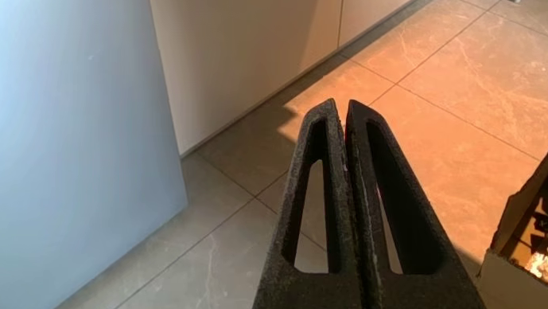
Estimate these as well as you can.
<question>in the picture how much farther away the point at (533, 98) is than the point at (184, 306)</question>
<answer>by 0.38 m</answer>
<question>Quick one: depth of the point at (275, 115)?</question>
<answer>About 1.39 m.</answer>
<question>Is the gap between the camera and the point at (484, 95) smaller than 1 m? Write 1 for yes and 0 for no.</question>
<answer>0</answer>
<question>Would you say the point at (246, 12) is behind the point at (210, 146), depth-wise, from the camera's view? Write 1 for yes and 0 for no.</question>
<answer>0</answer>
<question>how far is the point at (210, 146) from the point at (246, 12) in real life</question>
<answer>The distance is about 0.38 m.</answer>
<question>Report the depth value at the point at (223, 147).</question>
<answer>Estimated at 1.31 m.</answer>
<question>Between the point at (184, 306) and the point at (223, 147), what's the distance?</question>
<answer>Just about 0.42 m.</answer>
